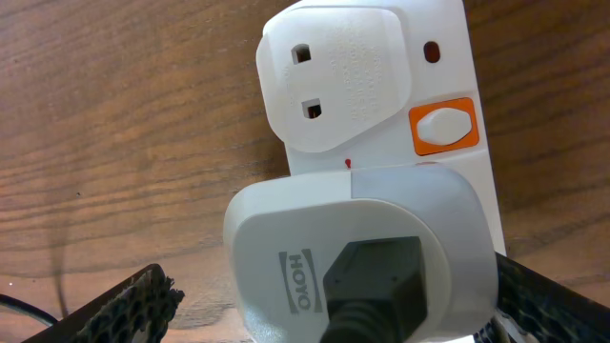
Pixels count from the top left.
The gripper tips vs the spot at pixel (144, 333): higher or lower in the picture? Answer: higher
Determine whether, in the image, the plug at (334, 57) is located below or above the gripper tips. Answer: above
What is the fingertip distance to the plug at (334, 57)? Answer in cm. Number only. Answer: 7.1
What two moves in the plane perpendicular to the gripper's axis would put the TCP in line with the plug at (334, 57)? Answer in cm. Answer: right: 1.0 / up: 6.3
